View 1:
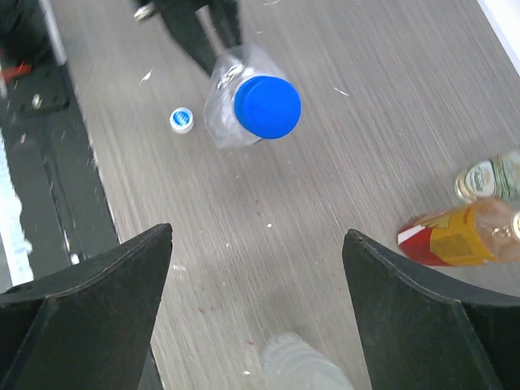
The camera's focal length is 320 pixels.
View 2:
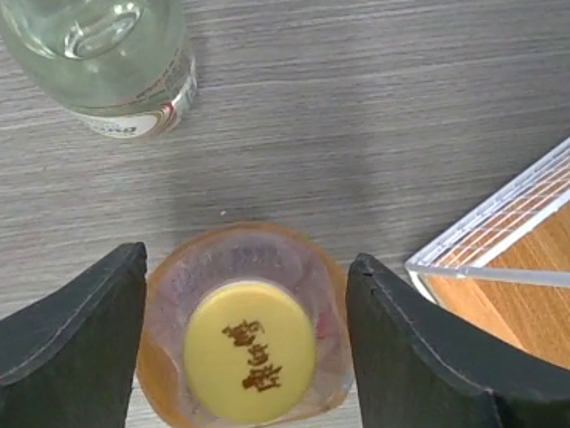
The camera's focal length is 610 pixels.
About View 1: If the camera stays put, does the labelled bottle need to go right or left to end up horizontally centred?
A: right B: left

B

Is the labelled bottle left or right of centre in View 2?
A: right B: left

B

